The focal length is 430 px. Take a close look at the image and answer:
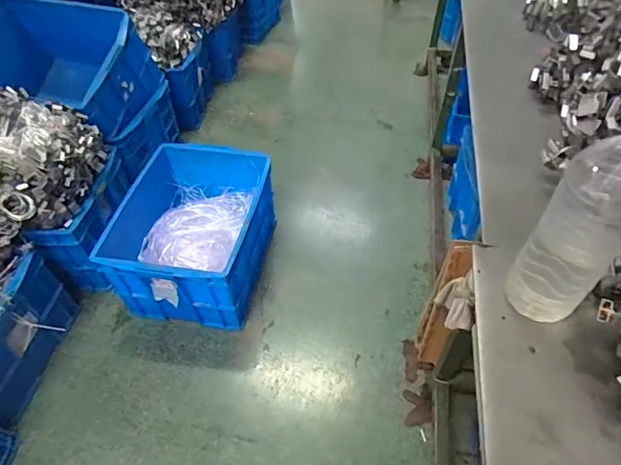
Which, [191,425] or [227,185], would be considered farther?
[227,185]

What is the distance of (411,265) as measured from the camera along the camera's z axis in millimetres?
1570

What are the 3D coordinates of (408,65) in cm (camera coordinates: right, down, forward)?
(56.0, -96.0, 246.9)

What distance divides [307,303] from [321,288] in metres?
0.080

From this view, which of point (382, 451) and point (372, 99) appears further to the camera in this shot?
point (372, 99)

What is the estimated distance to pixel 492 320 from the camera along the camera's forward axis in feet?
2.030

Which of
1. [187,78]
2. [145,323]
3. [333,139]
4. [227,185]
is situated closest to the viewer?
[145,323]

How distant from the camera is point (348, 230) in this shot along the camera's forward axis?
1763mm

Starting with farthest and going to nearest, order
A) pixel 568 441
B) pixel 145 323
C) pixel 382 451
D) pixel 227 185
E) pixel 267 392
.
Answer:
pixel 227 185 → pixel 145 323 → pixel 267 392 → pixel 382 451 → pixel 568 441

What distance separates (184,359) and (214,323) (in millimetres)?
142

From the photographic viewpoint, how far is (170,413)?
1278 millimetres

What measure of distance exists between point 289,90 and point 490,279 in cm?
194.5

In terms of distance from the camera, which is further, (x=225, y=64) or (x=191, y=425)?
(x=225, y=64)

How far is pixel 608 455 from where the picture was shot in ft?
1.654

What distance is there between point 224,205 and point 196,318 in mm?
428

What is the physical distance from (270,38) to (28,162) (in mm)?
1892

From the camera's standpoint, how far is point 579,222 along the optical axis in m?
0.489

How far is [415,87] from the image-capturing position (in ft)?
7.440

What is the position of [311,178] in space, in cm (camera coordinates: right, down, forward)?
(0.6, -25.3, 203.6)

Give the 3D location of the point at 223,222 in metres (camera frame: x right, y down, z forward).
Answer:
(-0.308, -0.034, 1.542)

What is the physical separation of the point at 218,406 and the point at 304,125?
1.455 m

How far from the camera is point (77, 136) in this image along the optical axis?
1.322 meters

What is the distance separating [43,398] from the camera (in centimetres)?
128.6
